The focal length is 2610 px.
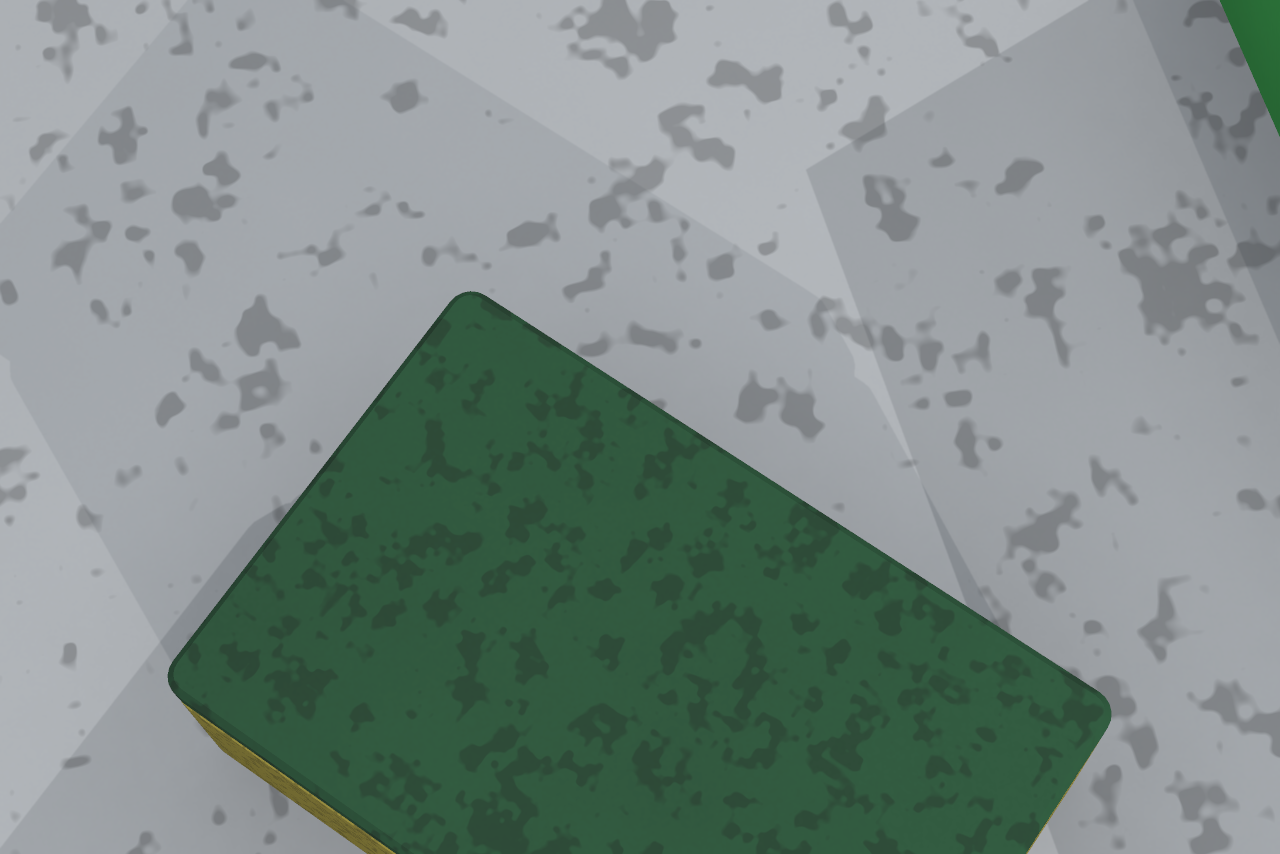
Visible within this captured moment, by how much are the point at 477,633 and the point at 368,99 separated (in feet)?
0.361

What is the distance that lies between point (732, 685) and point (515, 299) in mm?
89

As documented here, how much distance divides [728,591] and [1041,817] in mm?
52

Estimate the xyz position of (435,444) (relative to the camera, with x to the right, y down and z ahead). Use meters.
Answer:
(-0.029, 0.002, 0.365)

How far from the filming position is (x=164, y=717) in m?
0.393

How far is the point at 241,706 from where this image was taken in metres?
0.354

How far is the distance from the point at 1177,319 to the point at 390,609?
13.6 centimetres

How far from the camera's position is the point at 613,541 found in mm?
360

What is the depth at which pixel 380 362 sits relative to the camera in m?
0.411

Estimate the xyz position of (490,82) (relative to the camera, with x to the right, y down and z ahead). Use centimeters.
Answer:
(-2.4, -5.6, 42.7)

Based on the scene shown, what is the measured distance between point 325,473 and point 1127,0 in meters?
0.159

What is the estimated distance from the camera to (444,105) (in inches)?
16.76

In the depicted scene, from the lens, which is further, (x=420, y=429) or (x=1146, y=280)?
(x=1146, y=280)

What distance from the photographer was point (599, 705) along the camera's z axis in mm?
352

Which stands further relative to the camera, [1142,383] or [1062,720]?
[1142,383]

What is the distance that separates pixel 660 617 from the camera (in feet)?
1.168

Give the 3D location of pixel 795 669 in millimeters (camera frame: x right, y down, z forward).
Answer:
(21, 33, 353)

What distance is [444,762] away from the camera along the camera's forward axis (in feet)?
1.149

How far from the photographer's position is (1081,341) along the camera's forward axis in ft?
1.341

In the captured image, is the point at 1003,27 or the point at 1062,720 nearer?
the point at 1062,720

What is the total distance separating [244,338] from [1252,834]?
0.564 feet
